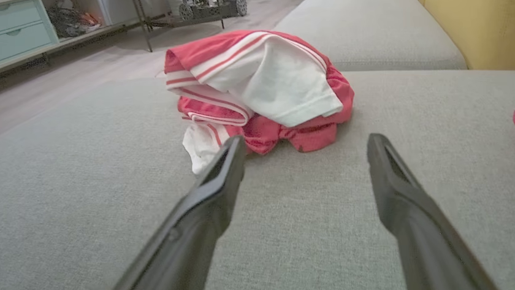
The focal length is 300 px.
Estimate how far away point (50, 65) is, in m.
2.17
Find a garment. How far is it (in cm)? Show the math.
Pixel: (264, 91)
Edge pixels: (249, 30), (271, 149)
Apparent size = √((271 − 249)² + (149 − 30)²) = 121 px
Actual size ≈ 11.8 cm
Depth = focal length × actual size / apparent size = 300 × 11.8 / 121 = 29.3 cm
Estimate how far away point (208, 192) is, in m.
0.08
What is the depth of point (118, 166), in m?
0.33
